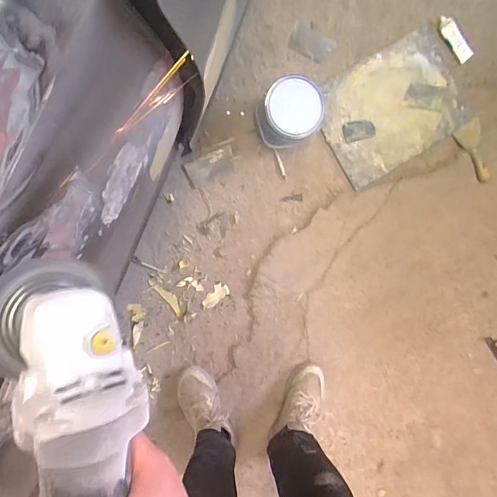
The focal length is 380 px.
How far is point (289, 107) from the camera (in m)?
0.947
